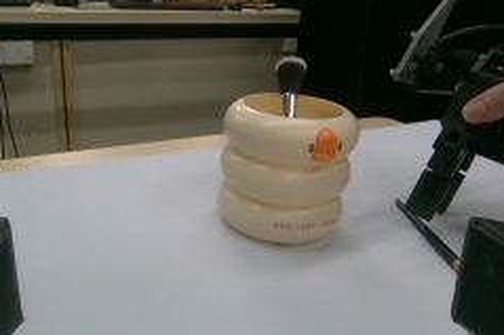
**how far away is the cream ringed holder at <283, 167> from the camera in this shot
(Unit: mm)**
~321 millimetres

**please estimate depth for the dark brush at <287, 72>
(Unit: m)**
~0.368 metres

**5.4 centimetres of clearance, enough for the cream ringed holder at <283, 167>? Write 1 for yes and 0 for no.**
0

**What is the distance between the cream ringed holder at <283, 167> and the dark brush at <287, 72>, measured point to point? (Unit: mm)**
~94 millimetres

